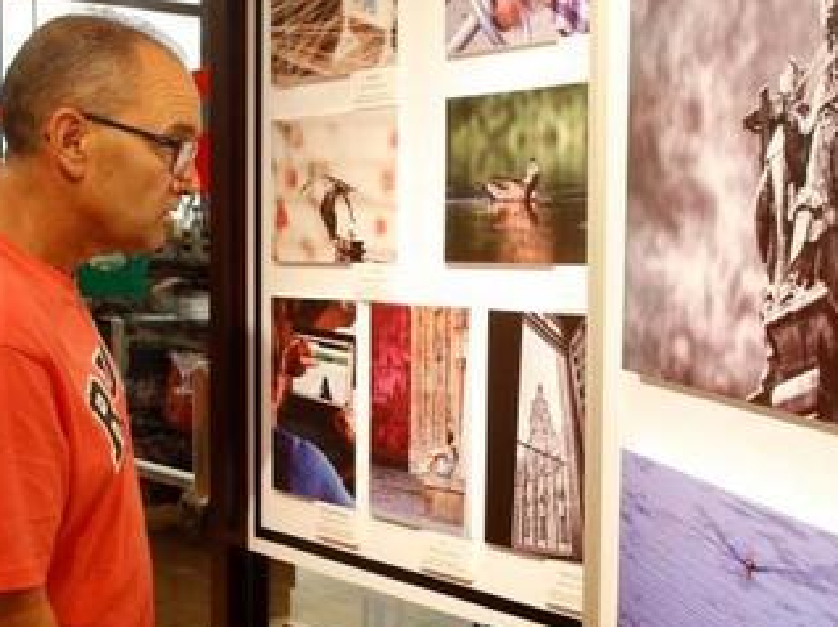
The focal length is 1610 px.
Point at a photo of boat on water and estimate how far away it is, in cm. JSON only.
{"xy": [517, 177], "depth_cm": 187.9}
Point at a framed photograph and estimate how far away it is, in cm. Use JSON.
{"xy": [536, 433], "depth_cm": 189.5}
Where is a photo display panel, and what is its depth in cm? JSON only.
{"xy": [436, 209], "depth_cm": 199.7}
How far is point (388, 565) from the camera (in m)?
2.142
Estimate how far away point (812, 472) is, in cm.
116.1
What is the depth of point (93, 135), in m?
1.888
